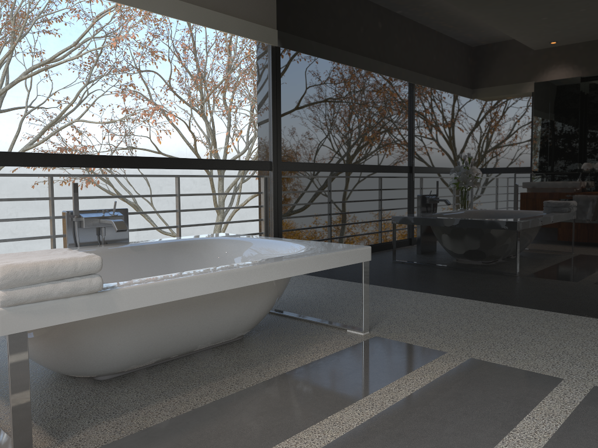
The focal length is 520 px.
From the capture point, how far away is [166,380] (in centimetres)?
229

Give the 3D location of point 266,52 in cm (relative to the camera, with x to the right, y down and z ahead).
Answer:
(-62, -314, 976)

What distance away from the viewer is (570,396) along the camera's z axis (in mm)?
2083

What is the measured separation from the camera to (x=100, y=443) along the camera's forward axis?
174 cm

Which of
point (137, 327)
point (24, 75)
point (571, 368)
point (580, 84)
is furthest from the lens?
point (24, 75)

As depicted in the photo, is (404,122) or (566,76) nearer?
(566,76)

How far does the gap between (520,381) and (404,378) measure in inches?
19.4

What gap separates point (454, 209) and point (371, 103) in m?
1.13

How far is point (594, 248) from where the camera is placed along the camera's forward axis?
325 cm

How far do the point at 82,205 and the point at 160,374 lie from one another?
123 inches

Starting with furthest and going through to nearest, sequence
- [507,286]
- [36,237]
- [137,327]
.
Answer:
[36,237], [507,286], [137,327]

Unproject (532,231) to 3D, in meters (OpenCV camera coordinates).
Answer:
(1.58, 0.08, 3.49)

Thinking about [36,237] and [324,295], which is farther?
[36,237]

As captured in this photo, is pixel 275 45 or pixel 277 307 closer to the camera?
pixel 277 307

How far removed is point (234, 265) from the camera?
231 cm

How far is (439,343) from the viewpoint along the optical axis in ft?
9.15

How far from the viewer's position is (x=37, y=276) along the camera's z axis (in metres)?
1.59

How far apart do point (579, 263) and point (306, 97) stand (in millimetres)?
2650

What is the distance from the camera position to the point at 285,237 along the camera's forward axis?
5046 millimetres

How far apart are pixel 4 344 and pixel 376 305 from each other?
2318 millimetres

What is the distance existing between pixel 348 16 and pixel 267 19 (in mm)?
877

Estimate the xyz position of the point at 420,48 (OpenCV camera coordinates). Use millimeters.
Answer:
(929, -1306, 3970)

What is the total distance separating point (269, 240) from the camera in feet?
11.0
